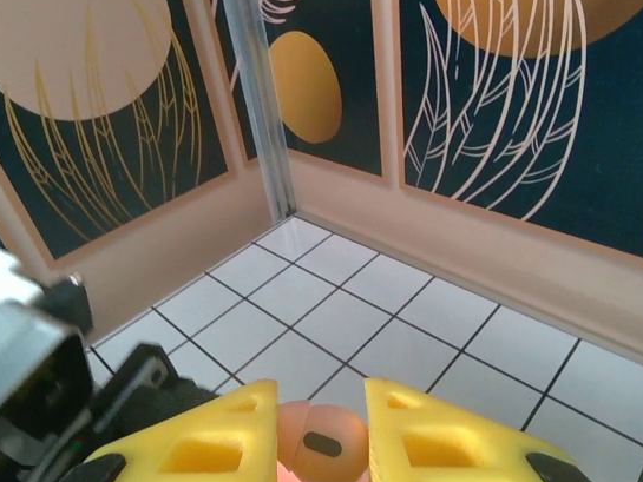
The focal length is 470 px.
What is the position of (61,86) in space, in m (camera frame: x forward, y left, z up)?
(0.583, 0.332, 0.198)

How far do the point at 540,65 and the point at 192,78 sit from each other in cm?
48.8

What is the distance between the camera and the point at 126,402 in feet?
0.555

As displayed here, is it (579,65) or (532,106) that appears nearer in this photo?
(579,65)

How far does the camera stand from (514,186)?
0.560 metres

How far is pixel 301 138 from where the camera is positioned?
2.630ft

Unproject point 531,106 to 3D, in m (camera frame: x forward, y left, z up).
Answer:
(0.498, -0.225, 0.144)

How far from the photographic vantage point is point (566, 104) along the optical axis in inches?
18.57

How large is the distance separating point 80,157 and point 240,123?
10.58 inches

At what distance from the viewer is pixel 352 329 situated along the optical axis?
2.033 ft

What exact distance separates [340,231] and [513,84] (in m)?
0.389

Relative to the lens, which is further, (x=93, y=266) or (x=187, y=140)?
(x=187, y=140)

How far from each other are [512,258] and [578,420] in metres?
0.211

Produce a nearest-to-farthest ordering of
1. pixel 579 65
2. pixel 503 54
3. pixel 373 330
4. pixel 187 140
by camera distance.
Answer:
pixel 579 65 → pixel 503 54 → pixel 373 330 → pixel 187 140

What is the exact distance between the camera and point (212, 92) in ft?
2.429

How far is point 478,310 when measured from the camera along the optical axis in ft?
2.028

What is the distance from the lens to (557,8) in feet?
1.426

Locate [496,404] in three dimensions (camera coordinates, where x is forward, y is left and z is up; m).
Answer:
(0.504, -0.188, -0.176)

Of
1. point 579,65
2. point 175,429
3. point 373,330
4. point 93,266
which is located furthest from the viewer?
point 93,266

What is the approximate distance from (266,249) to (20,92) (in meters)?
0.412

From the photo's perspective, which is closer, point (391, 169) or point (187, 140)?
point (391, 169)

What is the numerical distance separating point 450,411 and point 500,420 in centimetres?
47.3

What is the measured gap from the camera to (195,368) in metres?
0.599
